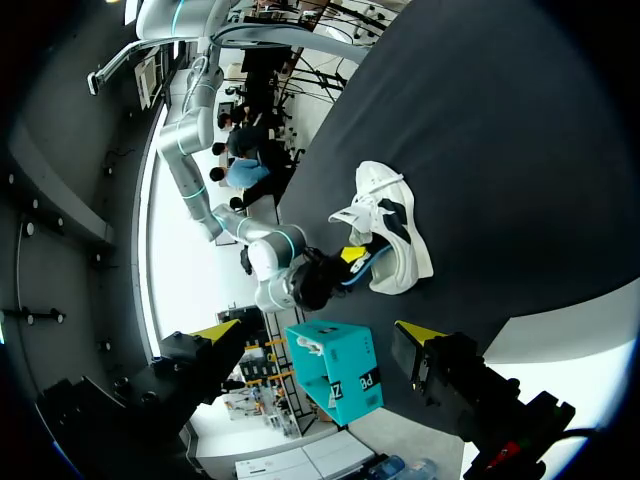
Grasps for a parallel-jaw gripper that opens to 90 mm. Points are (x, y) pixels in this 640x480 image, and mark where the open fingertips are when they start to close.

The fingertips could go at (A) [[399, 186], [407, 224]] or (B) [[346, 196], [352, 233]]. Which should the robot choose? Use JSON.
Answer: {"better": "B", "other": "finger_hits_object"}

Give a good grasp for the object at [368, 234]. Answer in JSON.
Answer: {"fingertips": [[343, 205], [350, 227]]}

